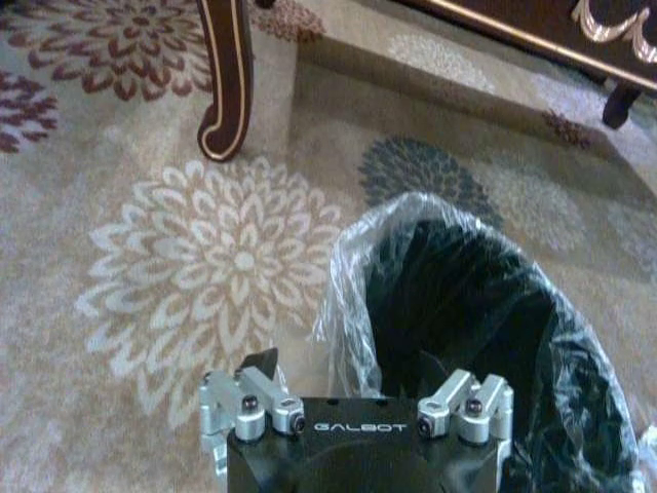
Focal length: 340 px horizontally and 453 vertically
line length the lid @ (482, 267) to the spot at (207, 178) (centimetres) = No lid visible.
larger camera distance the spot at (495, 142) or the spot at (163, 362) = spot at (495, 142)
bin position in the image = (481, 307)
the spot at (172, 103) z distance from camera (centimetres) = 71.2
